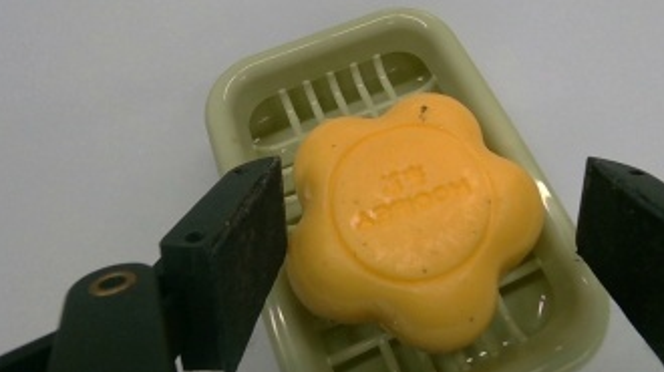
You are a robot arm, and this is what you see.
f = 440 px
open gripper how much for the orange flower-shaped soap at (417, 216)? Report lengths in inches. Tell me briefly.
A grasp on the orange flower-shaped soap at (417, 216) requires a jaw opening of about 2.3in.
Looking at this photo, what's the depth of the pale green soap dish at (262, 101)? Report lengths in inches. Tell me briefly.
From the lens, the pale green soap dish at (262, 101) is about 5.8in away.
